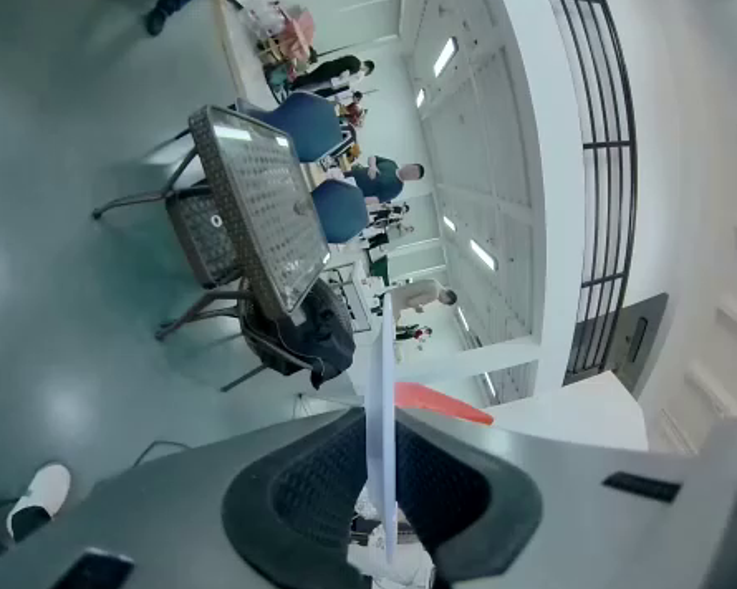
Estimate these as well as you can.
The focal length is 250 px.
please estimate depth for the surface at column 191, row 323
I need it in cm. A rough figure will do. The surface at column 191, row 323 sits about 104 cm away.
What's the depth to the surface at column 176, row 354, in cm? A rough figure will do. 91 cm, roughly.
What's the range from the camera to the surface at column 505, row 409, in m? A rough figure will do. About 2.93 m.
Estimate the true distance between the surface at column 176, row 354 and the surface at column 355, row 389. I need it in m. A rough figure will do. Looks like 2.38 m.
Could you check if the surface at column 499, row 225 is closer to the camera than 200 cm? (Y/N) N
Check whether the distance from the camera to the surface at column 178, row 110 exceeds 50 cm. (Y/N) Y
